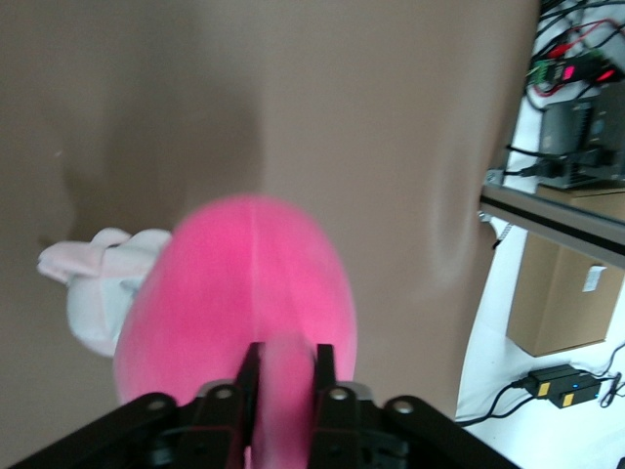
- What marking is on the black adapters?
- They have yellow labels on them.
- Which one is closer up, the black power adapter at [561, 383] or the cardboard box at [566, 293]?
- the cardboard box
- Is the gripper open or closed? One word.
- Open
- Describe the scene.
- A black gripper is at the bottom of the view, with a bright pink plush object between its fingers and a small white and pink soft item beside it, against a plain brownish-grey surface. To the right, past a metal rail, there are a cardboard box, black adapters with cables, and some electronics with glowing red lights.
